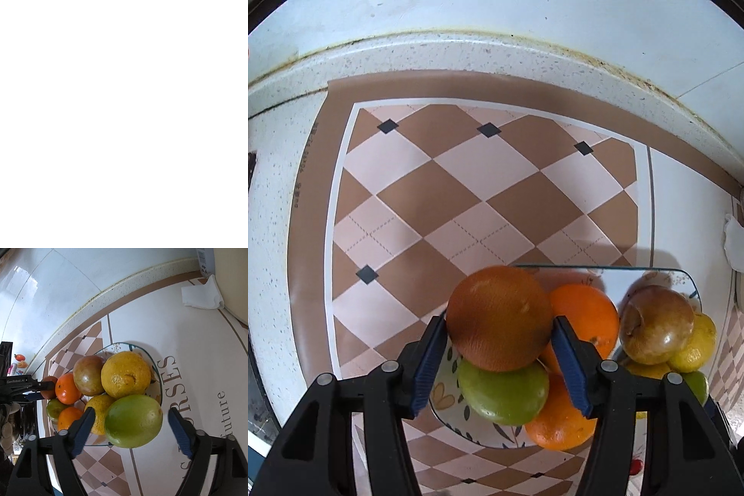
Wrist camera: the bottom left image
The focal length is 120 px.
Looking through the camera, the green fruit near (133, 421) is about 93 mm away.
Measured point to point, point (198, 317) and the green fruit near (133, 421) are 196 mm apart.
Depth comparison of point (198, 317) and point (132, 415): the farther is point (198, 317).
